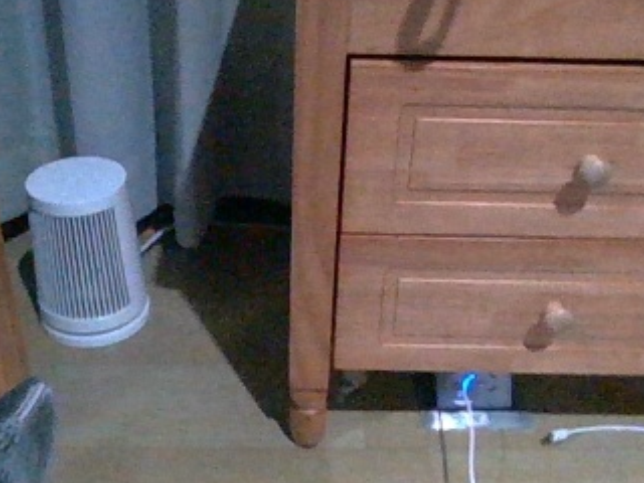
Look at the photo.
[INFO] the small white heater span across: 12.3 cm
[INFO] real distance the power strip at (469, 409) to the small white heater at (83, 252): 46.4 cm
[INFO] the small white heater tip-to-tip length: 22.9 cm
